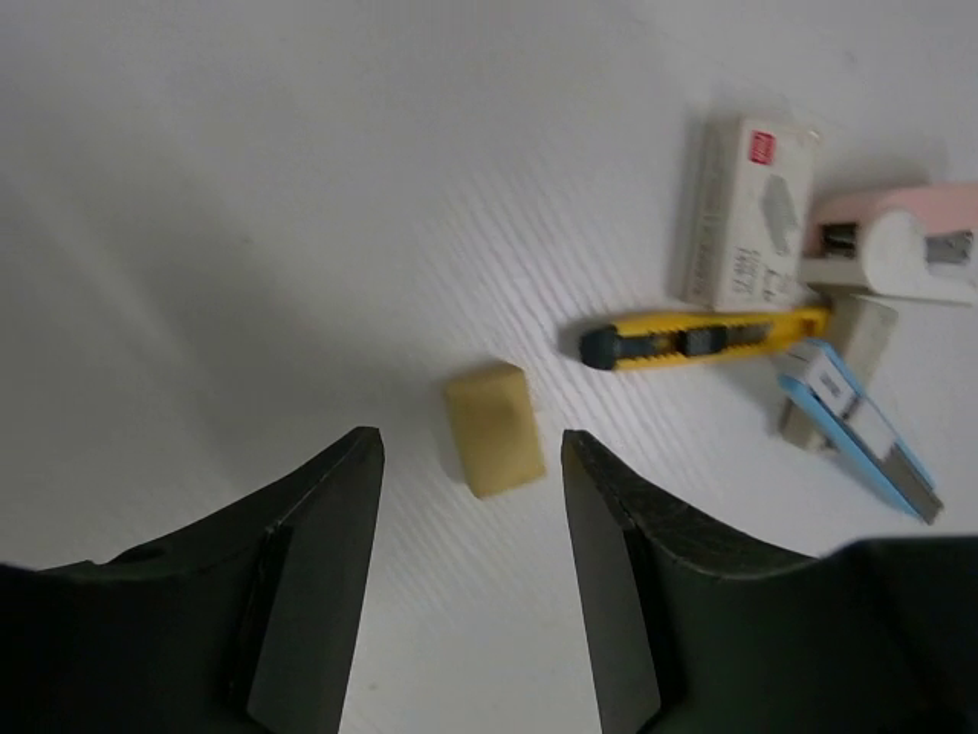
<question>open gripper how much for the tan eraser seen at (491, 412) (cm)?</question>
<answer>Just about 2 centimetres.</answer>
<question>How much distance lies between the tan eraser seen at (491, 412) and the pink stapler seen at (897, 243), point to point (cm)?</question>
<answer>Best guess: 13 centimetres.</answer>
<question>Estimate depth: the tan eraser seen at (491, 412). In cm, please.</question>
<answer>Somewhere near 16 centimetres.</answer>
